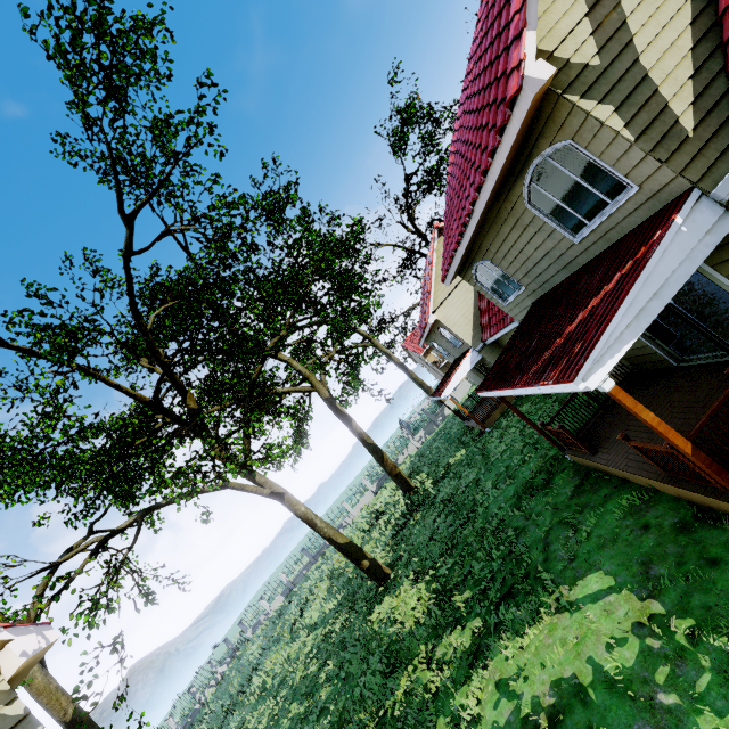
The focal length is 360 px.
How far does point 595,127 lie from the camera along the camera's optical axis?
5.34 meters

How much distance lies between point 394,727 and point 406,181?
102 feet

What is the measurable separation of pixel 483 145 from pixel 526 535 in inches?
361

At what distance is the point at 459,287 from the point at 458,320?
1882 mm

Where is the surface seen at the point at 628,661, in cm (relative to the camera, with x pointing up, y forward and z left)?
(-415, 509, -369)

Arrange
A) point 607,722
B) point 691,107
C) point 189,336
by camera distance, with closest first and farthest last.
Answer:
point 607,722, point 691,107, point 189,336

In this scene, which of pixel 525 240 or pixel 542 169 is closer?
pixel 542 169

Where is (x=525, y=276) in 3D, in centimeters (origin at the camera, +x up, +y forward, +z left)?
(244, 1008, -446)

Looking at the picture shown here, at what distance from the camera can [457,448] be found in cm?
2300

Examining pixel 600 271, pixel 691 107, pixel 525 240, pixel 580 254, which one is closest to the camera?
pixel 691 107

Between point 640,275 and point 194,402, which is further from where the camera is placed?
point 194,402

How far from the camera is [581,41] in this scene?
5363 mm

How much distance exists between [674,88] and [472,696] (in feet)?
35.3

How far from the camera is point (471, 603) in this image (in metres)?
9.35

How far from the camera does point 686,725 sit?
4.08 metres

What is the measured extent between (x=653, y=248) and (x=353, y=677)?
14346mm

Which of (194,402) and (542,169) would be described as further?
(194,402)

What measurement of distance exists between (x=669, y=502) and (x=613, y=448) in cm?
194

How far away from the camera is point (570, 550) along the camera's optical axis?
7.68m

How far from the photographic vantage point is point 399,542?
18656 mm

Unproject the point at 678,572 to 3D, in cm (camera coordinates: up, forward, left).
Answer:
(-309, 541, -466)

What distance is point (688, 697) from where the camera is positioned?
13.9 ft

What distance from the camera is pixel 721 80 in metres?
5.13
